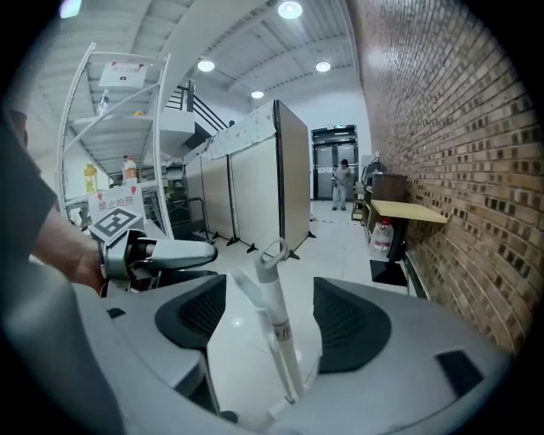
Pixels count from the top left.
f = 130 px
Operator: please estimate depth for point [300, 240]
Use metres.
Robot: 1.817 metres
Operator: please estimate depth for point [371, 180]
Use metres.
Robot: 2.099 metres
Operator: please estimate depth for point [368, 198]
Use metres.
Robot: 2.063 metres
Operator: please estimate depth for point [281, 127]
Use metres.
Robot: 1.137 metres
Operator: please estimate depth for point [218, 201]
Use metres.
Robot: 2.105 metres
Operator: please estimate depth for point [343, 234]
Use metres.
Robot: 2.078 metres
